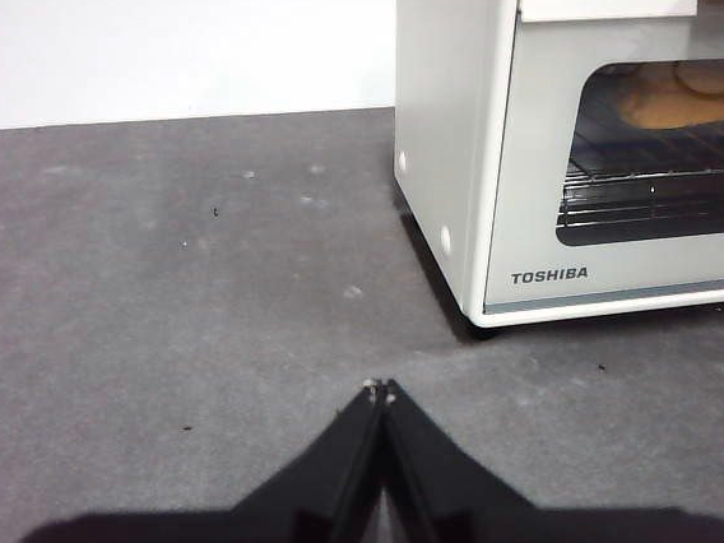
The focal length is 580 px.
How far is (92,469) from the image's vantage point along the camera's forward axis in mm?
260

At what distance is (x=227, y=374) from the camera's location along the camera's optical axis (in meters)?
0.312

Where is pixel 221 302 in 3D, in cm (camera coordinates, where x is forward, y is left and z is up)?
(37.0, 8.9, -2.0)

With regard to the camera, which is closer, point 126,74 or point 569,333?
point 569,333

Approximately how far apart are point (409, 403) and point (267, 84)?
65.4cm

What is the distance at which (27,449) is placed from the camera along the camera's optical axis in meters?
0.271

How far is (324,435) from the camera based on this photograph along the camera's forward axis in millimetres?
102

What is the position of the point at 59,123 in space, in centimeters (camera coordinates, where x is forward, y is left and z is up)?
(69.3, 35.1, 17.3)

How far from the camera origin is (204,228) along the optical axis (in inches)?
18.10

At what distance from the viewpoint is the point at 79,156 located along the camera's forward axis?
0.598 meters

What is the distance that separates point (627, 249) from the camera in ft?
0.961

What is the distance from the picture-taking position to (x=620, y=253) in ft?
0.963

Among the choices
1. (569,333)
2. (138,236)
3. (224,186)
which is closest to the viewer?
(569,333)

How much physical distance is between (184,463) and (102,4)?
56.2cm

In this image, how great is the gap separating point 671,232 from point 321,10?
0.509m

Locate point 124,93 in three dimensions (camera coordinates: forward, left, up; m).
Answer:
(0.687, 0.274, 0.206)

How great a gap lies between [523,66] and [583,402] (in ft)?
0.542

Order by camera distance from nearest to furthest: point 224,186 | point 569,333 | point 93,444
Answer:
1. point 93,444
2. point 569,333
3. point 224,186

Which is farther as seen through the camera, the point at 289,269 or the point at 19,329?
the point at 289,269

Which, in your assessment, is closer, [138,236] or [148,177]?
[138,236]

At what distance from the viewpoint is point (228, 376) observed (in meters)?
0.310

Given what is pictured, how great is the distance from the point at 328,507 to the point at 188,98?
0.696 m

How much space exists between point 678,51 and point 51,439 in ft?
1.068
